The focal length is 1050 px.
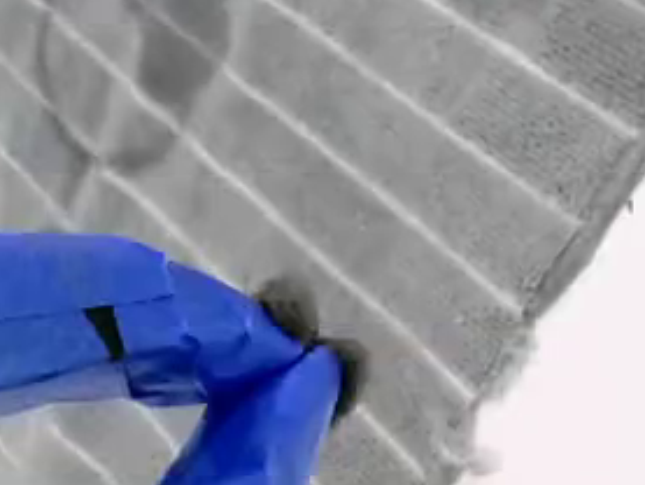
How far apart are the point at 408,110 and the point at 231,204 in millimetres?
61

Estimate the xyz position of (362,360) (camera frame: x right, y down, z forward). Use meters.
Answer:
(0.010, 0.029, 0.262)

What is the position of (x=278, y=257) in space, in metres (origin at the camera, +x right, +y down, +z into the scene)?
(-0.012, 0.004, 0.280)

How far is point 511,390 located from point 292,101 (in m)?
0.10

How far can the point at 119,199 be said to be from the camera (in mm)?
319

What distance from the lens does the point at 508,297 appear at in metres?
0.24

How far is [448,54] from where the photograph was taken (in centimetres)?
25.4

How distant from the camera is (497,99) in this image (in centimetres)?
24.6

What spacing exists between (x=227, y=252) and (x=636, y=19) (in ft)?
0.41

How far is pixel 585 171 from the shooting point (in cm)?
23.2

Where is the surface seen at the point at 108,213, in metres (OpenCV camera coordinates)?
(-0.064, -0.009, 0.321)

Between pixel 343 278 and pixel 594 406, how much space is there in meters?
0.07

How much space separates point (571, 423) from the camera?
233 millimetres

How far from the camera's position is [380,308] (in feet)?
0.85

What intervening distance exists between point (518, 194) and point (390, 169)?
0.117ft

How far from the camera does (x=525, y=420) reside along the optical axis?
239mm

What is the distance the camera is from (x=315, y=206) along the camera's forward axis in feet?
0.90
